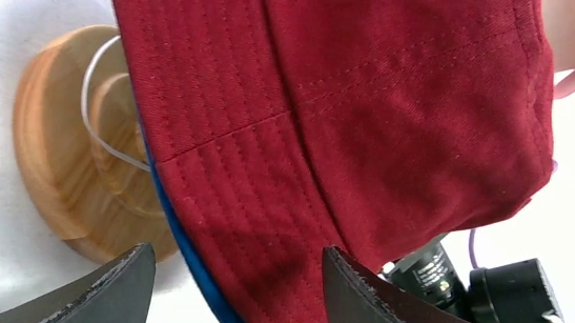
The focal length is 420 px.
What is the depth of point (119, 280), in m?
0.111
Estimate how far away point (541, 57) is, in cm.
13.5
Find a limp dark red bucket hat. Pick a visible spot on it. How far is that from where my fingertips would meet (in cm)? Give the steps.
Where the fingertips would meet: pixel (239, 252), depth ≈ 14.9 cm
Limp dark red bucket hat: pixel (350, 99), depth ≈ 14.2 cm
Ahead = object depth - fingertip depth = 14.2 - 14.9 = -0.7 cm
Right of the fingertips ≈ 3.8 cm
Down from the fingertips ≈ -5.3 cm
Straight-line distance = √(ahead² + right² + down²) = √((-0.7)² + 3.8² + (-5.3)²) = 6.6 cm
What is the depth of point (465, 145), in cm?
14.4
